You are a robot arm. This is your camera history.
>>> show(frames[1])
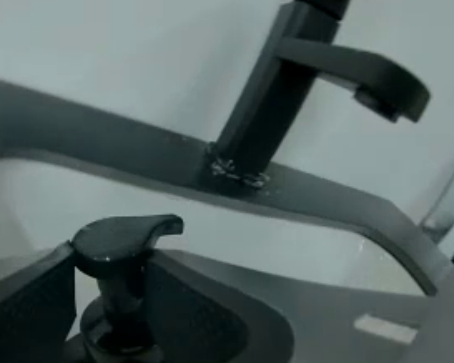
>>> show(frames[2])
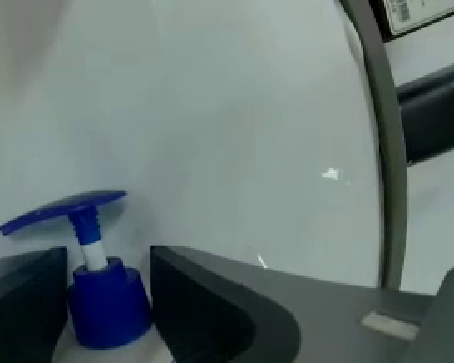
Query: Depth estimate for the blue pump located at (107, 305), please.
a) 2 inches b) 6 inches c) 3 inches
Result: c
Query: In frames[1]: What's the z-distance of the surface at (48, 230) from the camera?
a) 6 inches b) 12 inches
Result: a
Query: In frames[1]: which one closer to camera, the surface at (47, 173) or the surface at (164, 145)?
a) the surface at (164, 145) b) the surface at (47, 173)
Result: b
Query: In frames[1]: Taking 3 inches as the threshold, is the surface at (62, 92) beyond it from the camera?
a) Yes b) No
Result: a
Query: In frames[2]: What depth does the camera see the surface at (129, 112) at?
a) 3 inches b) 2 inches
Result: a
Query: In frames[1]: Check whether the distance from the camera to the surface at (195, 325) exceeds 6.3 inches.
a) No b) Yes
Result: a
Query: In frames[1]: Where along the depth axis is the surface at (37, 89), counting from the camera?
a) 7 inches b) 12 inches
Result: a
